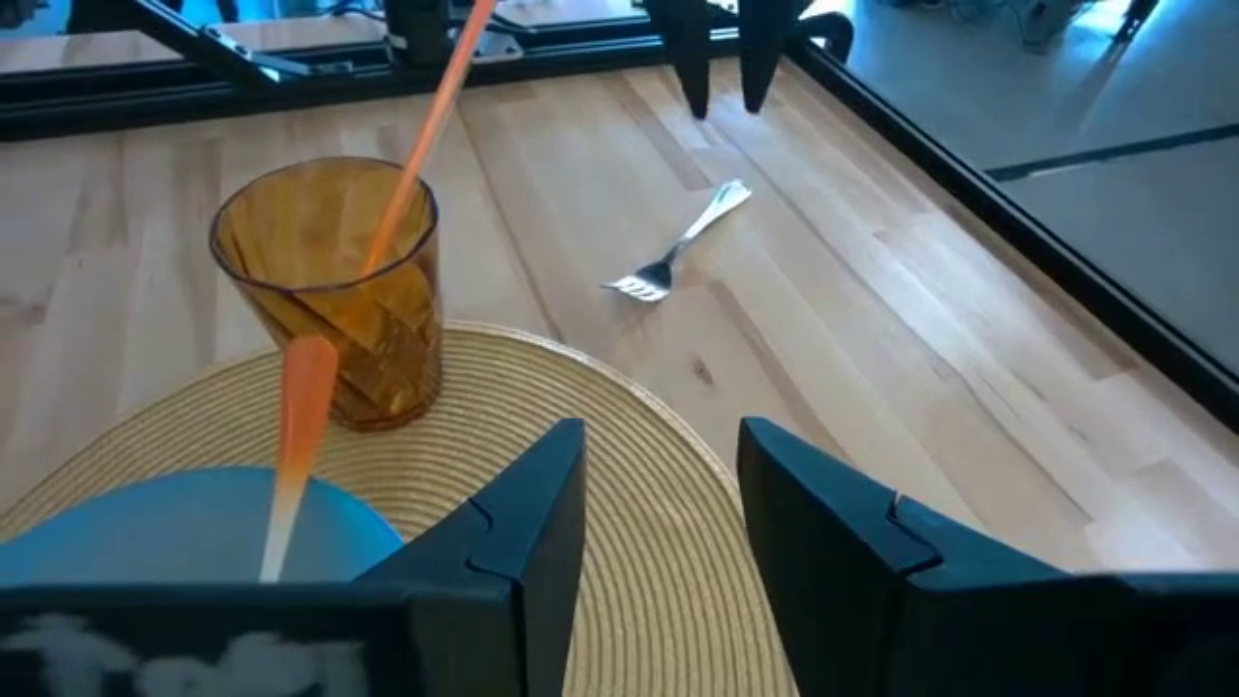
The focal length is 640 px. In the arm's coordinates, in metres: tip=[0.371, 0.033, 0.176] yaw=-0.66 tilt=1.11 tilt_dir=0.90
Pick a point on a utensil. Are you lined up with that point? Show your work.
Utensil: pixel (647, 287)
Where the gripper would land if lowered straight down: below the image
Error right in the image ~ 0.012 m
Error up in the image ~ 0.245 m
Image right, in the arm's axes = (cos(yaw), sin(yaw)) = (cos(-0.66), sin(-0.66)) = (0.790, -0.613)
Image up, in the arm's axes = (-sin(yaw), cos(yaw)) = (0.613, 0.790)
Move = error right * image right + error up * image up = 0.012 * (0.790, -0.613) + 0.245 * (0.613, 0.790) = (0.160, 0.186) m
Target = tip + move = (0.371, 0.033) + (0.160, 0.186) = (0.531, 0.219) m
Length of the move = sqrt(0.160**2 + 0.186**2) = 0.245 m
Lined up (within 0.02 m)? 0.245 >= 0.02, so no
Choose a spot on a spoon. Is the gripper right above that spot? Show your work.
Spoon: pixel (312, 359)
Where the gripper would land if lowered straight down: below the image
Error right in the image ~ -0.114 m
Error up in the image ~ 0.085 m
Image right, in the arm's axes = (cos(yaw), sin(yaw)) = (cos(-0.66), sin(-0.66)) = (0.790, -0.613)
Image up, in the arm's axes = (-sin(yaw), cos(yaw)) = (0.613, 0.790)
Move = error right * image right + error up * image up = -0.114 * (0.790, -0.613) + 0.085 * (0.613, 0.790) = (-0.038, 0.137) m
Target = tip + move = (0.371, 0.033) + (-0.038, 0.137) = (0.333, 0.170) m
Length of the move = sqrt((-0.038)**2 + 0.137**2) = 0.142 m
Lined up (within 0.02 m)? 0.142 >= 0.02, so no
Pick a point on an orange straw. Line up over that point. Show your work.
Orange straw: pixel (467, 45)
Where the gripper would land if lowered straight down: below the image
Error right in the image ~ -0.070 m
Error up in the image ~ 0.206 m
Image right, in the arm's axes = (cos(yaw), sin(yaw)) = (cos(-0.66), sin(-0.66)) = (0.790, -0.613)
Image up, in the arm's axes = (-sin(yaw), cos(yaw)) = (0.613, 0.790)
Move = error right * image right + error up * image up = -0.070 * (0.790, -0.613) + 0.206 * (0.613, 0.790) = (0.071, 0.206) m
Target = tip + move = (0.371, 0.033) + (0.071, 0.206) = (0.442, 0.239) m
Length of the move = sqrt(0.071**2 + 0.206**2) = 0.218 m
Lined up to begin with (within 0.02 m)? 0.218 >= 0.02, so no
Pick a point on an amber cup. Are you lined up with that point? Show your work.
Amber cup: pixel (295, 225)
Where the gripper would land if lowered straight down: below the image
Error right in the image ~ -0.153 m
Error up in the image ~ 0.173 m
Image right, in the arm's axes = (cos(yaw), sin(yaw)) = (cos(-0.66), sin(-0.66)) = (0.790, -0.613)
Image up, in the arm's axes = (-sin(yaw), cos(yaw)) = (0.613, 0.790)
Move = error right * image right + error up * image up = -0.153 * (0.790, -0.613) + 0.173 * (0.613, 0.790) = (-0.015, 0.230) m
Target = tip + move = (0.371, 0.033) + (-0.015, 0.230) = (0.356, 0.263) m
Length of the move = sqrt((-0.015)**2 + 0.230**2) = 0.230 m
Lined up (within 0.02 m)? 0.230 >= 0.02, so no
